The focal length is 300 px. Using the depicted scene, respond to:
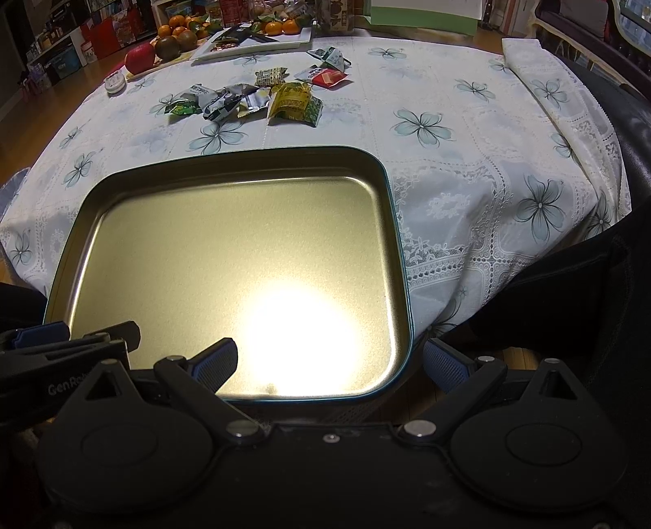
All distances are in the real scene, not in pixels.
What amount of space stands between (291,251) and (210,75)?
1.409 feet

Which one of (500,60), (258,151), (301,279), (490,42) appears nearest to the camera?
(301,279)

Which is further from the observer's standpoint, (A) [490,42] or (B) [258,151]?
(A) [490,42]

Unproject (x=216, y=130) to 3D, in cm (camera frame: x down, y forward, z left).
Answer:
(-17.7, 33.6, 15.0)

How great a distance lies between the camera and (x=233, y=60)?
46.4cm

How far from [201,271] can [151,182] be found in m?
0.129

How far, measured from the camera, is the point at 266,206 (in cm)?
26.2

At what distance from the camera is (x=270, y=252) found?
239 mm

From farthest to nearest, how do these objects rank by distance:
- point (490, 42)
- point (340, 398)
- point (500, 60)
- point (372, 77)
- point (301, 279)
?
point (490, 42) > point (500, 60) > point (372, 77) > point (301, 279) > point (340, 398)

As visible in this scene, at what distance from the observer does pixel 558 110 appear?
0.348 m

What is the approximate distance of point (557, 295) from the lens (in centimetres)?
18.3

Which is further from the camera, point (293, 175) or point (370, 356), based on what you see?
point (293, 175)

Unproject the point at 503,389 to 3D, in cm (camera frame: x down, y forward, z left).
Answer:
(3.6, 7.5, -5.1)

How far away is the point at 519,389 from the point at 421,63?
55.5cm

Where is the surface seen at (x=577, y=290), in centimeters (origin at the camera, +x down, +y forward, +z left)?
(1.6, 16.7, -17.8)

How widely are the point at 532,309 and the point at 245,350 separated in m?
0.229

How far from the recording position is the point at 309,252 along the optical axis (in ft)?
0.781

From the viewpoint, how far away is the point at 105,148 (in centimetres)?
34.4

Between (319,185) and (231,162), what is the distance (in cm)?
8.7

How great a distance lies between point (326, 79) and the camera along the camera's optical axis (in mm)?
377

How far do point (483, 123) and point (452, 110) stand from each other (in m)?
0.046

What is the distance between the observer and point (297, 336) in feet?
0.675

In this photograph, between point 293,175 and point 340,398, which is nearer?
point 340,398
